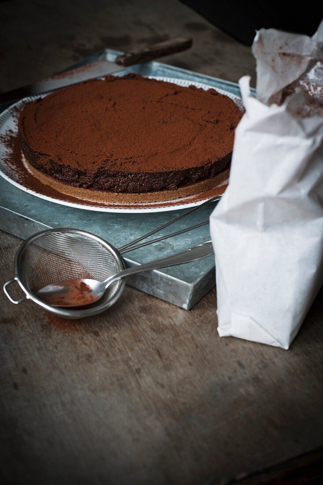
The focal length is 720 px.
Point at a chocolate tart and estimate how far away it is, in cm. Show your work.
Position in the image: (131, 136)
Edge pixels: (20, 134), (232, 138)
Size in pixels = √((232 - 20)² + (138 - 134)²) = 212 px
Physical size ≈ 20.7 cm
Depth = focal length × physical size / size in pixels = 720 × 20.7 / 212 = 70.3 cm
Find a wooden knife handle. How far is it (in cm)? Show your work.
Position in the image: (154, 52)
Edge pixels: (115, 61), (191, 41)
Size in pixels = √((191 - 115)² + (61 - 41)²) = 79 px
Physical size ≈ 10.4 cm
Depth = focal length × physical size / size in pixels = 720 × 10.4 / 79 = 94.8 cm
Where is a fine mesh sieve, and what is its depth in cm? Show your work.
Position in the image: (78, 263)
Edge pixels: (3, 286), (206, 222)
Size in pixels = √((206 - 3)² + (286 - 222)²) = 213 px
Physical size ≈ 18.3 cm
Depth = focal length × physical size / size in pixels = 720 × 18.3 / 213 = 61.9 cm
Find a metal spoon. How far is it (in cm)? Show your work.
Position in the image: (98, 289)
Edge pixels: (44, 300), (211, 248)
Size in pixels = √((211 - 44)² + (300 - 248)²) = 175 px
Physical size ≈ 14.4 cm
Depth = focal length × physical size / size in pixels = 720 × 14.4 / 175 = 59.2 cm
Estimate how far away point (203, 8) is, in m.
0.935
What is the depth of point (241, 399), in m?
0.542
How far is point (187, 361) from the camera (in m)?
0.564
